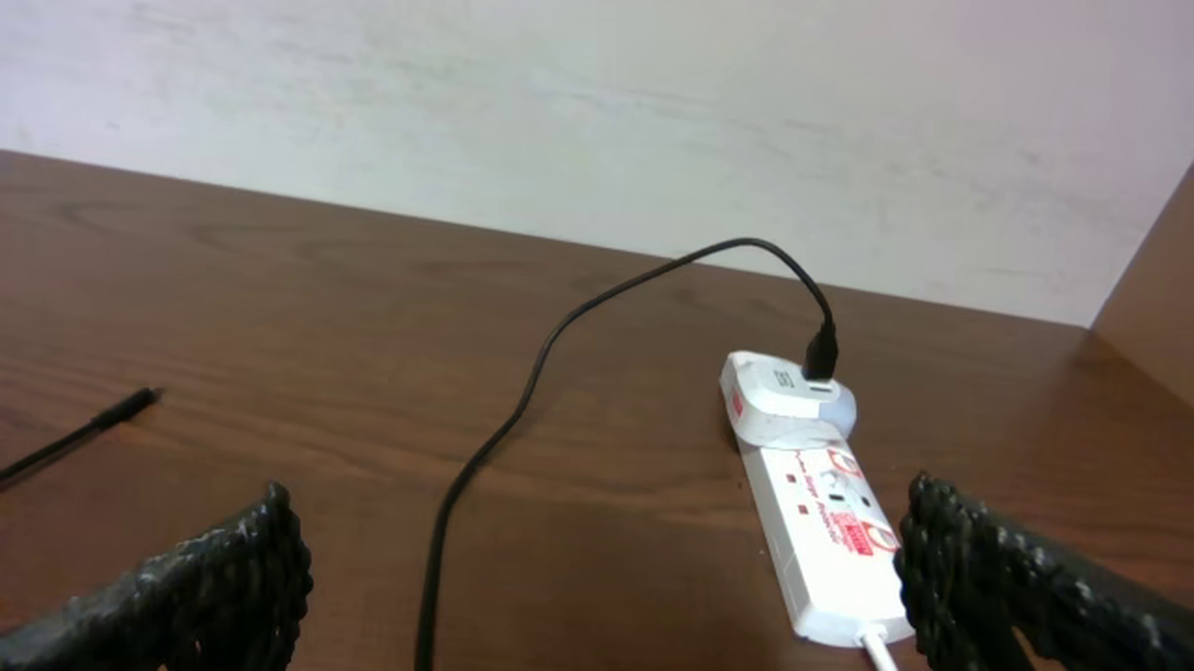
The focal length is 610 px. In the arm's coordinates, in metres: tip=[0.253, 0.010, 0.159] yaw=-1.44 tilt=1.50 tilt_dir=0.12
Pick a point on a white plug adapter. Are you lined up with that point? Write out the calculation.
White plug adapter: at (784, 396)
Spot straight below the gripper: below the picture
Error right in the picture ≈ 0.124 m
Error up in the picture ≈ 0.216 m
Picture right, in the arm's axes = (cos(yaw), sin(yaw)) = (cos(-1.44), sin(-1.44)) = (0.130, -0.991)
Picture up, in the arm's axes = (-sin(yaw), cos(yaw)) = (0.991, 0.130)
Move = error right × picture right + error up × picture up = 0.124 × (0.130, -0.991) + 0.216 × (0.991, 0.130) = (0.230, -0.095) m
Target = tip + move = (0.253, 0.010) + (0.230, -0.095) = (0.483, -0.085) m
Length of the move = √(0.230² + (-0.095)²) = 0.249 m
Lined up (within 0.02 m)? 0.249 ≥ 0.02, so no
